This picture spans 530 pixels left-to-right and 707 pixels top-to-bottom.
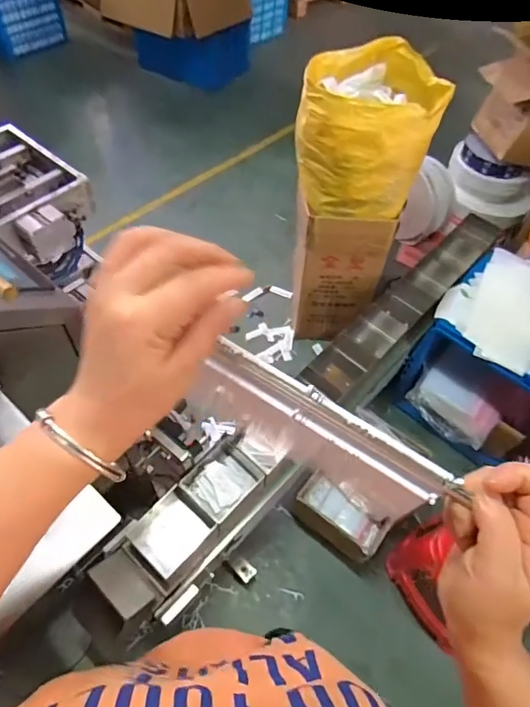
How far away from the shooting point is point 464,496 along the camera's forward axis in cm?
29.4

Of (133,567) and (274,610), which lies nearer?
(133,567)

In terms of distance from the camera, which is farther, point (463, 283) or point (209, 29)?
point (209, 29)

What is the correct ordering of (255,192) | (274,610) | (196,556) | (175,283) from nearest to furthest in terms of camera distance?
1. (175,283)
2. (196,556)
3. (274,610)
4. (255,192)

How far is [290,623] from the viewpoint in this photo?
125.0 cm

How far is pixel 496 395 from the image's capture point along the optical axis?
1.456 m

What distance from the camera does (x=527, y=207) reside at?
192.6 centimetres

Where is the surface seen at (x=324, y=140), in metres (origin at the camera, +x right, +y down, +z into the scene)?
(0.146, -0.520, 1.141)

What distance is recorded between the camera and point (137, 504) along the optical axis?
45.34 inches

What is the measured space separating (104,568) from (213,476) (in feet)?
0.989

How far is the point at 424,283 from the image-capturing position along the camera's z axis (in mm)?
1494

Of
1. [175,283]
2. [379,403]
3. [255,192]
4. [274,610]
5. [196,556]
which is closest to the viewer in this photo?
[175,283]

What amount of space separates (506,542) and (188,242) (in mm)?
249

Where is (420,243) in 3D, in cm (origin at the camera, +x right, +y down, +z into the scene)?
(66.9, -47.4, 201.2)

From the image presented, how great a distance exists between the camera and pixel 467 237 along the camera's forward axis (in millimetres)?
1553

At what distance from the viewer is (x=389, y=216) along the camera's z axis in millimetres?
1298

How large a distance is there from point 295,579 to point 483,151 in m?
1.700

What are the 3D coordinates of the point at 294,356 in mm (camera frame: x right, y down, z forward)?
(111, 11, 1738)

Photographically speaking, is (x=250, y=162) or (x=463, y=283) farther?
(x=250, y=162)

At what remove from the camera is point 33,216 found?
0.830m

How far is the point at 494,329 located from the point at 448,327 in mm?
159

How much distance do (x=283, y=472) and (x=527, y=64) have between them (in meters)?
1.666

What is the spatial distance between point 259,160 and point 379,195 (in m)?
1.221
